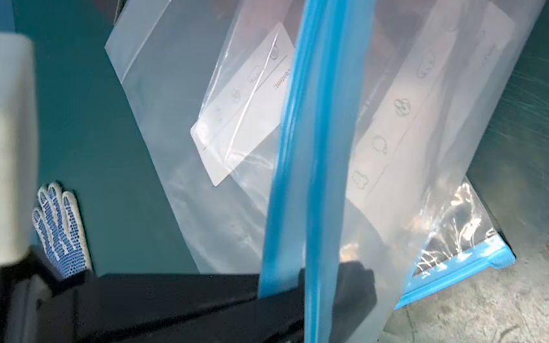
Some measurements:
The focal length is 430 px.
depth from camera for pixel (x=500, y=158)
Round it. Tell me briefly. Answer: It's roughly 21 cm from the lens.
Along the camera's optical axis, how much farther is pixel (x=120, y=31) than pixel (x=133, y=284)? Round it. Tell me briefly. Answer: I'd say 32 cm.
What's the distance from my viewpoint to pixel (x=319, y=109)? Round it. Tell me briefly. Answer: About 9 cm from the camera.
